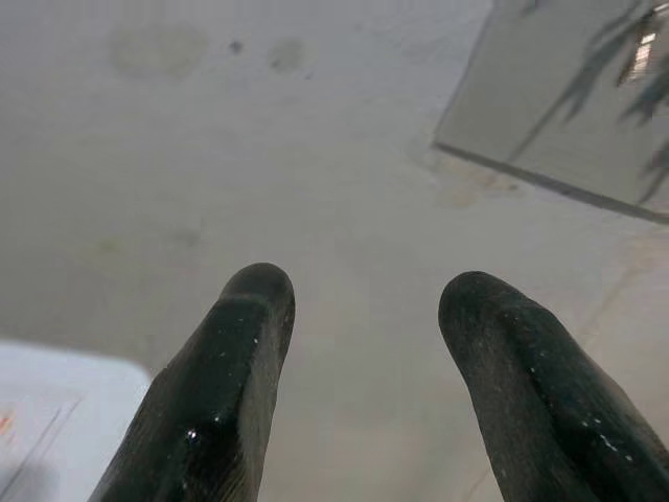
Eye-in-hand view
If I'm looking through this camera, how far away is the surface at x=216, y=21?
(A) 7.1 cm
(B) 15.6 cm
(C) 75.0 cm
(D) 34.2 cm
D
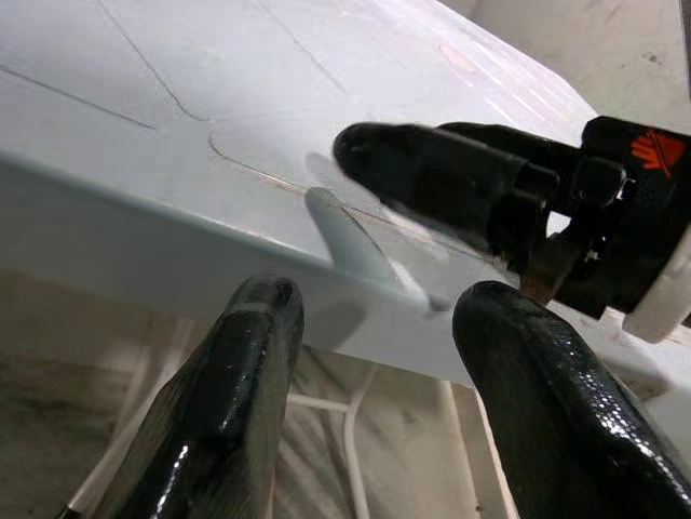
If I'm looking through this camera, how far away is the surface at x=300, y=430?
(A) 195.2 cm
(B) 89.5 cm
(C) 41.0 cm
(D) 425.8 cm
B
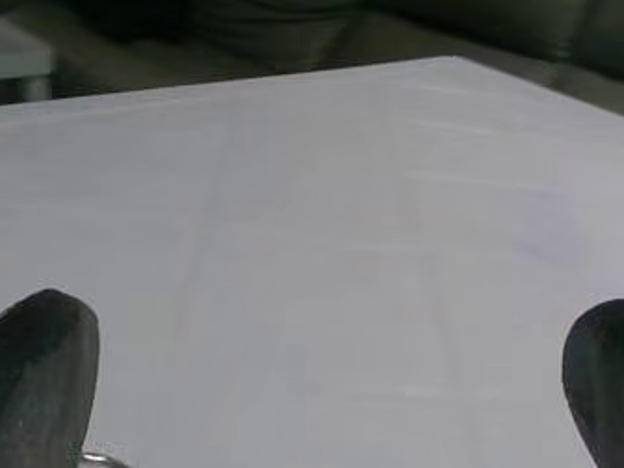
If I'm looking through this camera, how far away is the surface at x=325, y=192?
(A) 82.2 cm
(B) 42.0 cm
B
